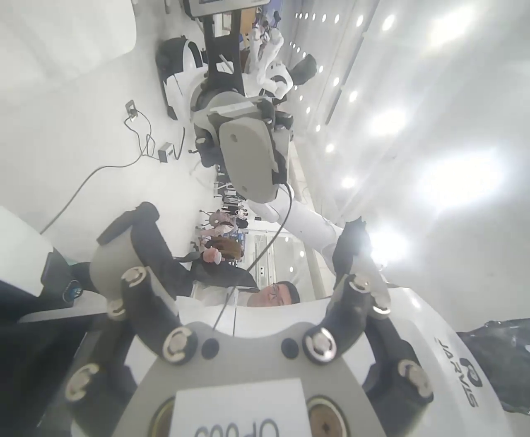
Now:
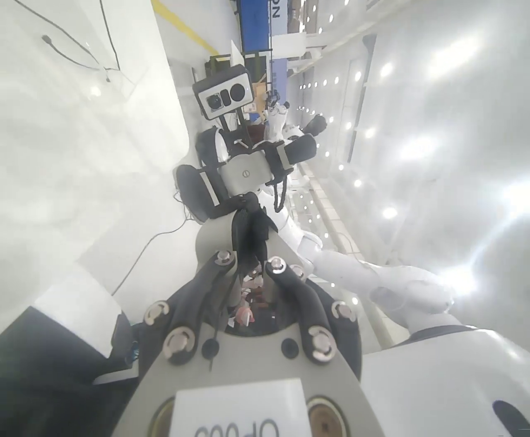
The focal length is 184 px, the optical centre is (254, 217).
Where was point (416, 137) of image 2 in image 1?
[392, 110]
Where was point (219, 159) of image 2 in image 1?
[187, 86]
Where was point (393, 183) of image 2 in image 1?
[359, 153]
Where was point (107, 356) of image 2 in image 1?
[36, 294]
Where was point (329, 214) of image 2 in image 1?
[297, 175]
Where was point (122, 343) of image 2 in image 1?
[57, 282]
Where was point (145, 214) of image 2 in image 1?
[84, 139]
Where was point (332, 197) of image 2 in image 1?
[303, 158]
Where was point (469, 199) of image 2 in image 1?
[413, 180]
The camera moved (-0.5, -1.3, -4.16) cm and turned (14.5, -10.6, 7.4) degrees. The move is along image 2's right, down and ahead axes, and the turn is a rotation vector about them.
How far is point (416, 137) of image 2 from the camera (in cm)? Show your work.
Same point in image 1: (392, 110)
Lens distortion: small
With the camera's turn undone = (392, 110) rotated by (-14.5, 10.6, -7.4) degrees = (417, 135)
Shift in y = 135 − 137 = -2 px, too small to triangulate
Estimated depth ≈ 408.3 cm
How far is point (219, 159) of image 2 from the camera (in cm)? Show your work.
Same point in image 1: (187, 86)
Lens distortion: small
With the camera's turn undone = (187, 86) rotated by (-14.5, 10.6, -7.4) degrees = (218, 157)
Shift in y = 157 − 159 = -2 px, too small to triangulate
Estimated depth ≈ 214.4 cm
